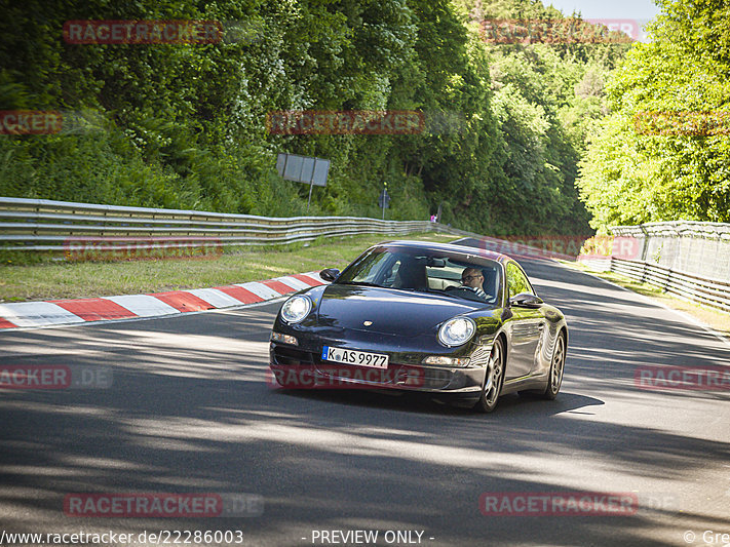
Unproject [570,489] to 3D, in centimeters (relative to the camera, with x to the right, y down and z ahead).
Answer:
(127, 133, 1169)

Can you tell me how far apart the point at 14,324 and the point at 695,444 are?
7.49m

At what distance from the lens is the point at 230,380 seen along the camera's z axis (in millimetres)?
16439

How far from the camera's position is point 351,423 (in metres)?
13.9

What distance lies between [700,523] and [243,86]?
59.3m

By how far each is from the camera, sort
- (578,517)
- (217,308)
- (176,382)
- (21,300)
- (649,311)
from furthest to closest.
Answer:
(649,311)
(217,308)
(21,300)
(176,382)
(578,517)

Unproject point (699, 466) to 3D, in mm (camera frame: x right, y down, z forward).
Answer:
(2519, 1452, 14239)

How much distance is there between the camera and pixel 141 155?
52040mm

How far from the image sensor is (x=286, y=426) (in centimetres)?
1313

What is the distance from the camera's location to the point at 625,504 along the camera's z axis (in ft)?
37.2

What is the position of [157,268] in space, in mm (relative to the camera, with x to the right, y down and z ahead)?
(-3784, -94, 34536)

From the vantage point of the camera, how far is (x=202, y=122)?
212ft

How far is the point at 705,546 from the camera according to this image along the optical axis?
32.8 ft

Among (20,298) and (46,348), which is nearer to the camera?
(46,348)

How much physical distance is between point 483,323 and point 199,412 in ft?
10.8

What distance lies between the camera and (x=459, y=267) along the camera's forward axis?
1814 centimetres

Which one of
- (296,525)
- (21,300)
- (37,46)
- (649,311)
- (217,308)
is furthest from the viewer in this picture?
(649,311)

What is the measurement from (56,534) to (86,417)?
4397 mm

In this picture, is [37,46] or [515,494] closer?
[515,494]

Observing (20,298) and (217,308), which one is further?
(217,308)

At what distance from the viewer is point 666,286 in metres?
74.4

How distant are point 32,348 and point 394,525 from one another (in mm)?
8494

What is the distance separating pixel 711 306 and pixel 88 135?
73.7 ft
